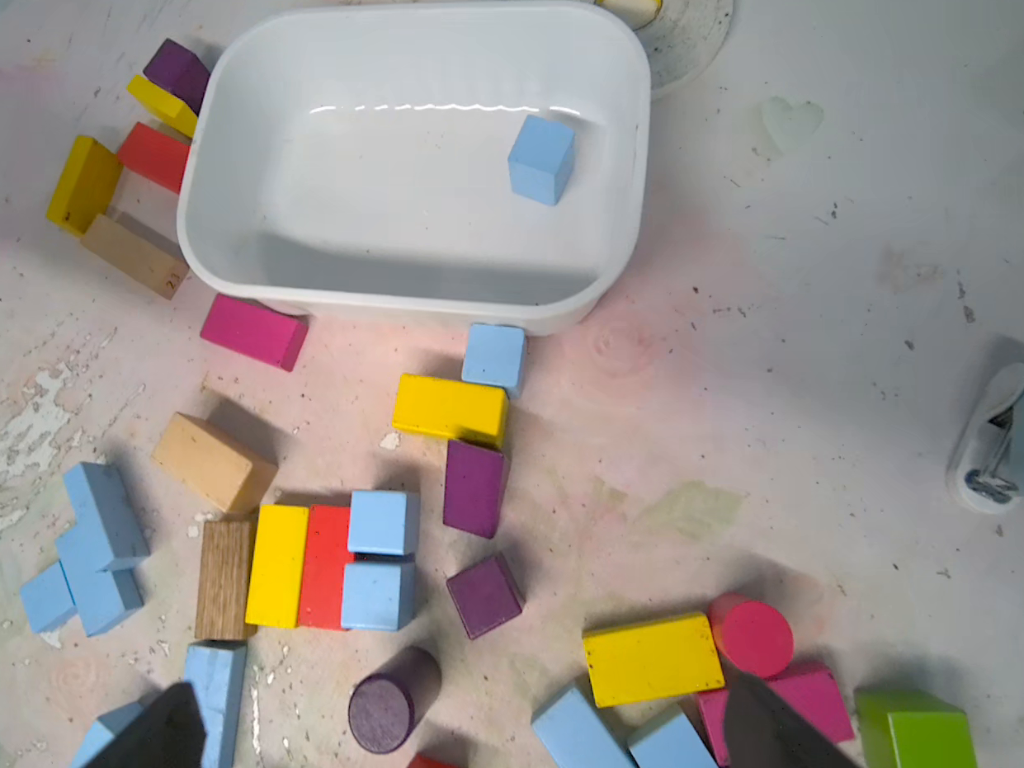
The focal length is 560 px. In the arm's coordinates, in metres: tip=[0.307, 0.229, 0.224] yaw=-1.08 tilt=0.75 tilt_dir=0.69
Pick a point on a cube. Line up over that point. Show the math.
Cube: at (541, 157)
Spot straight below the gripper: (520, 604)
Offset right in the picture: about 0.019 m
Offset up in the picture: about 0.220 m
Picture right, in the arm's axes = (cos(yaw), sin(yaw)) = (cos(-1.08), sin(-1.08)) = (0.471, -0.882)
Picture up, in the arm's axes = (-sin(yaw), cos(yaw)) = (0.882, 0.471)
Move = offset right * picture right + offset up * picture up = 0.019 * (0.471, -0.882) + 0.220 * (0.882, 0.471) = (0.203, 0.087) m
Goal = tip + move = (0.307, 0.229) + (0.203, 0.087) = (0.510, 0.316) m
Distance to move = sqrt(0.203^2 + 0.087^2) = 0.221 m
Lined up before the move (within 0.02 m)? 0.221 >= 0.02, so no
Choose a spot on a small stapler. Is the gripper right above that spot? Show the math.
Small stapler: at (1022, 436)
Spot straight below the gripper: (520, 604)
Offset right in the picture: about 0.219 m
Offset up in the picture: about 0.069 m
Picture right, in the arm's axes = (cos(yaw), sin(yaw)) = (cos(-1.08), sin(-1.08)) = (0.471, -0.882)
Picture up, in the arm's axes = (-sin(yaw), cos(yaw)) = (0.882, 0.471)
Move = offset right * picture right + offset up * picture up = 0.219 * (0.471, -0.882) + 0.069 * (0.882, 0.471) = (0.164, -0.161) m
Goal = tip + move = (0.307, 0.229) + (0.164, -0.161) = (0.471, 0.068) m
Distance to move = sqrt(0.164^2 + (-0.161)^2) = 0.230 m
Lined up (within 0.02 m)? 0.230 >= 0.02, so no
